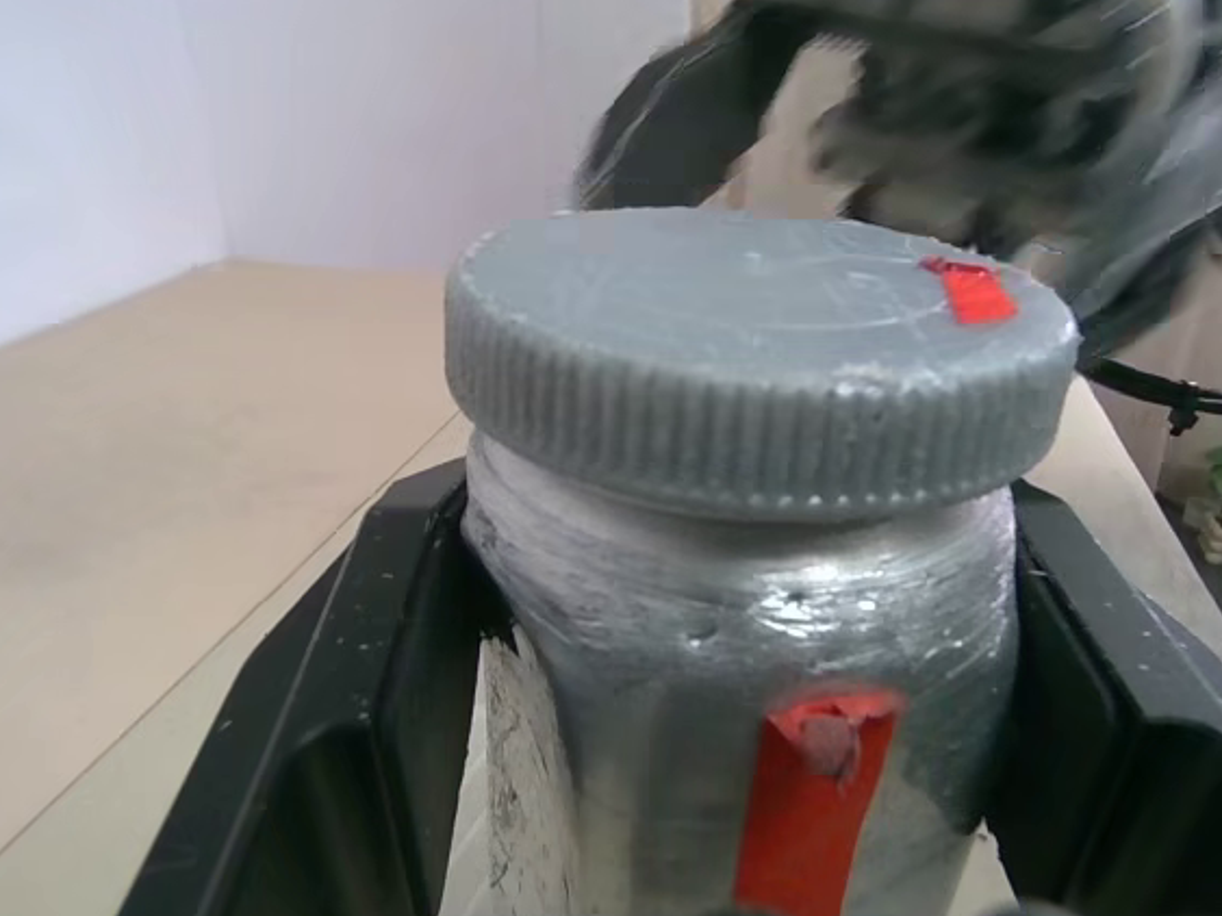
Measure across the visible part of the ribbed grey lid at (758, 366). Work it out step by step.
Physical size ≈ 4.6 cm
Endpoints: (447, 341), (1064, 391)
Size in pixels = sqrt((1064 - 447)^2 + (391 - 341)^2) = 619 px
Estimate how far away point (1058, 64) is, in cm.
11.9
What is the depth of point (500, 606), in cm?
7.3
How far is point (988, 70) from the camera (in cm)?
12.4
